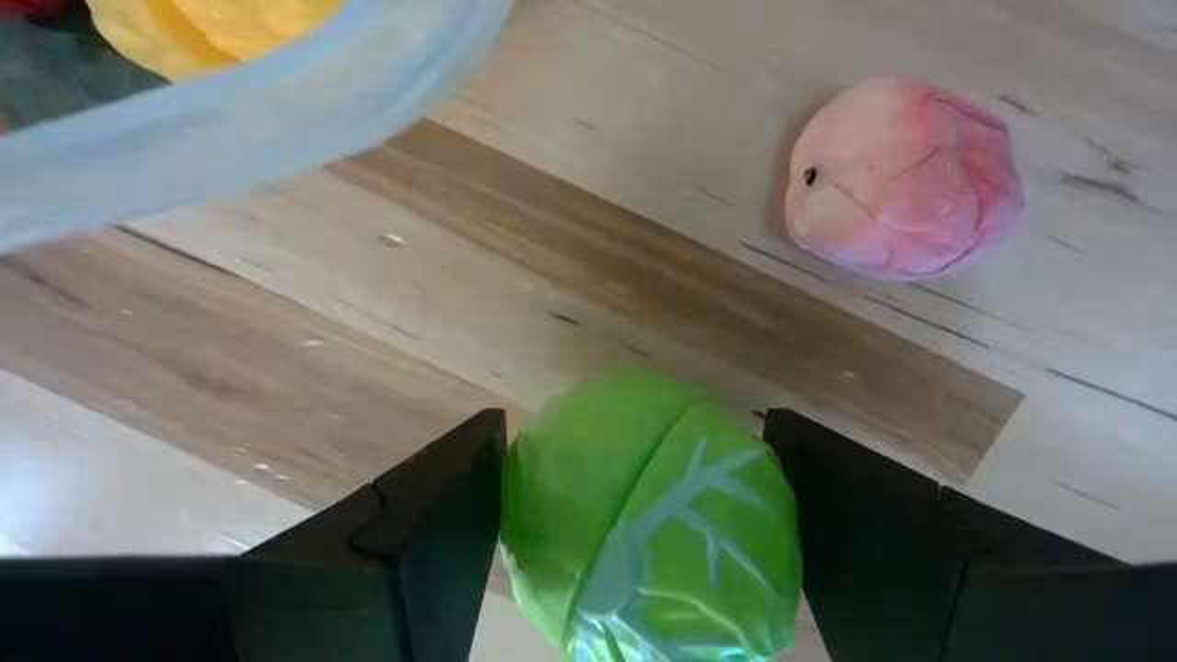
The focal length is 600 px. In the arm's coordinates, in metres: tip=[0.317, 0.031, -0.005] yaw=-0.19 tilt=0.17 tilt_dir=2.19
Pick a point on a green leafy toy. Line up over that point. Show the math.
Green leafy toy: pixel (651, 550)
Where the gripper would land: (648, 440)
Error right in the image ≈ 0.003 m
Error up in the image ≈ -0.003 m
Image right, in the arm's axes = (cos(yaw), sin(yaw)) = (cos(-0.19), sin(-0.19)) = (0.982, -0.189)
Image up, in the arm's axes = (-sin(yaw), cos(yaw)) = (0.189, 0.982)
Move = error right × image right + error up × image up = 0.003 × (0.982, -0.189) + (-0.003) × (0.189, 0.982) = (0.002, -0.004) m
Goal = tip + move = (0.317, 0.031) + (0.002, -0.004) = (0.319, 0.027) m
Length of the move = √(0.002² + (-0.004)²) = 0.004 m
Lined up before moving (within 0.02 m)? 0.004 < 0.02, so yes
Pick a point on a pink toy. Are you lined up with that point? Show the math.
Pink toy: pixel (905, 201)
Where the gripper would land: (648, 440)
Error right in the image ≈ 0.036 m
Error up in the image ≈ 0.042 m
Image right, in the arm's axes = (cos(yaw), sin(yaw)) = (cos(-0.19), sin(-0.19)) = (0.982, -0.189)
Image up, in the arm's axes = (-sin(yaw), cos(yaw)) = (0.189, 0.982)
Move = error right × image right + error up × image up = 0.036 × (0.982, -0.189) + 0.042 × (0.189, 0.982) = (0.043, 0.034) m
Goal = tip + move = (0.317, 0.031) + (0.043, 0.034) = (0.360, 0.065) m
Length of the move = √(0.043² + 0.034²) = 0.055 m
Lined up (within 0.02 m)? 0.055 ≥ 0.02, so no
